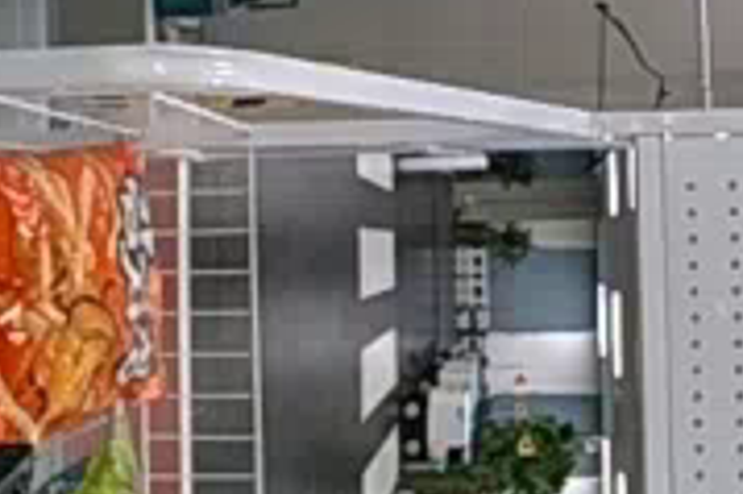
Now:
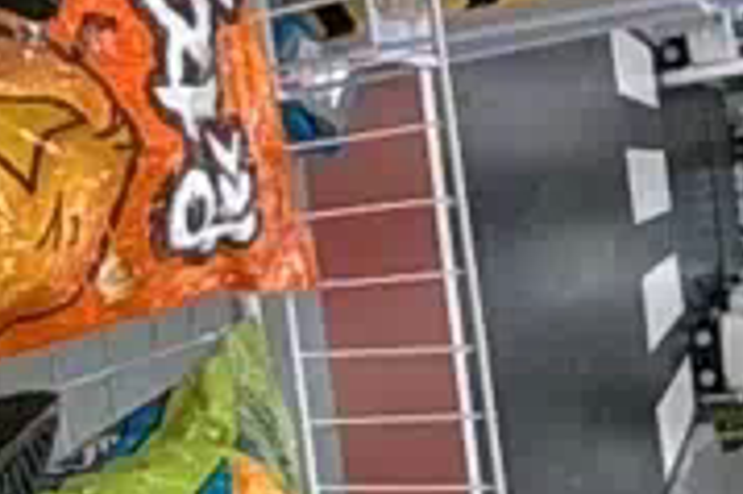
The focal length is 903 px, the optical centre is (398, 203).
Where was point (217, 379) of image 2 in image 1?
[114, 453]
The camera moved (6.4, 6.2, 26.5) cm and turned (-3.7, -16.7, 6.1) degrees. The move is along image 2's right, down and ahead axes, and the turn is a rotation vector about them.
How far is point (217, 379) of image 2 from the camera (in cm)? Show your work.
Same point in image 1: (114, 453)
Lens distortion: small
With the camera's turn undone = (114, 453) rotated by (3.7, 16.7, -6.1) degrees = (411, 395)
Disparity in x = 411 - 217 = 194 px
Pixels from centre = 411 - 398 = 13 px
Depth = (focal length * move right - pixels from centre * move ahead) / disparity = (903 * 6.4 - 13 * 26.5) / 194 = (5779.2 - 344.5) / 194 = 5434.7 / 194 = 28.0 cm
